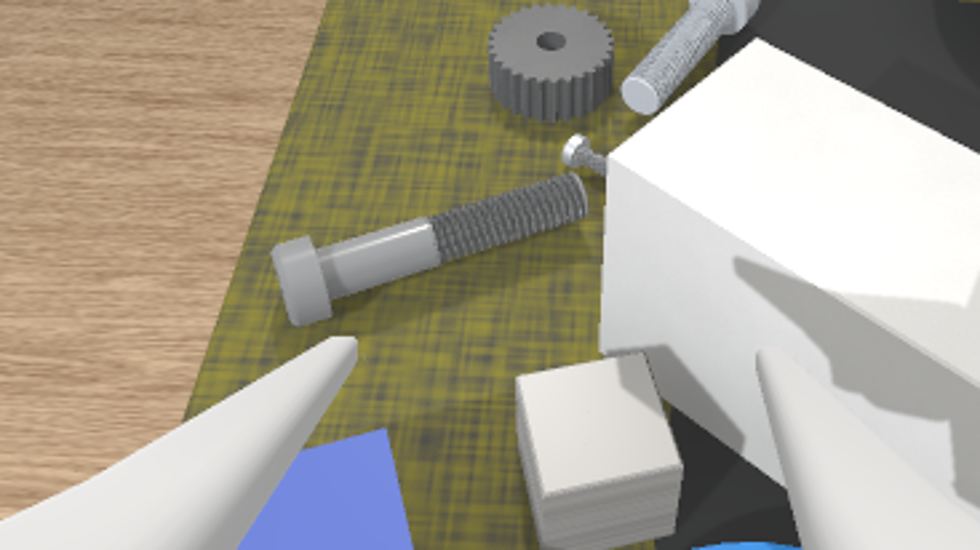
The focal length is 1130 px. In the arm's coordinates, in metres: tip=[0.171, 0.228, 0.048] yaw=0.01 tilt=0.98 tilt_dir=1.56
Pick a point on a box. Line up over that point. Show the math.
Box: pixel (874, 284)
Where the gripper would land if it went straight down: below the image
Error right in the image ≈ 0.065 m
Error up in the image ≈ 0.070 m
Image right, in the arm's axes = (cos(yaw), sin(yaw)) = (cos(0.01), sin(0.01)) = (1.000, 0.010)
Image up, in the arm's axes = (-sin(yaw), cos(yaw)) = (-0.010, 1.000)
Move = error right · image right + error up · image up = 0.065 · (1.000, 0.010) + 0.070 · (-0.010, 1.000) = (0.064, 0.071) m
Goal = tip + move = (0.171, 0.228) + (0.064, 0.071) = (0.235, 0.299) m
Distance to move = √(0.064² + 0.071²) = 0.096 m
Lined up before moving (within 0.02 m)? 0.096 ≥ 0.02, so no
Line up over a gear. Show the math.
Gear: pixel (551, 62)
Where the gripper would land if it went straight down: below the image
Error right in the image ≈ -0.017 m
Error up in the image ≈ 0.216 m
Image right, in the arm's axes = (cos(yaw), sin(yaw)) = (cos(0.01), sin(0.01)) = (1.000, 0.010)
Image up, in the arm's axes = (-sin(yaw), cos(yaw)) = (-0.010, 1.000)
Move = error right · image right + error up · image up = -0.017 · (1.000, 0.010) + 0.216 · (-0.010, 1.000) = (-0.019, 0.216) m
Goal = tip + move = (0.171, 0.228) + (-0.019, 0.216) = (0.152, 0.444) m
Distance to move = √((-0.019)² + 0.216²) = 0.217 m
Lined up before moving (within 0.02 m)? 0.217 ≥ 0.02, so no
